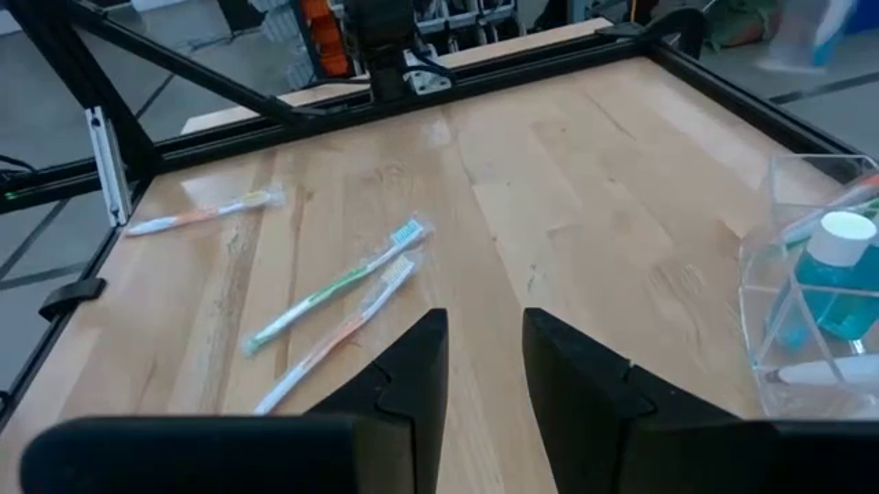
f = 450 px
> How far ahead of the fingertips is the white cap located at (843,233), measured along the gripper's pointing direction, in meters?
0.116 m
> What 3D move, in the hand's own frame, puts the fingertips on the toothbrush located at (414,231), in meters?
0.037 m to the left / 0.075 m down / 0.304 m forward
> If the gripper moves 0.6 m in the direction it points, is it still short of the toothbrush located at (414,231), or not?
no
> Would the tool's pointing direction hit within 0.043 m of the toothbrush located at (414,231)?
no
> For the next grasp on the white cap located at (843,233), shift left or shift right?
right
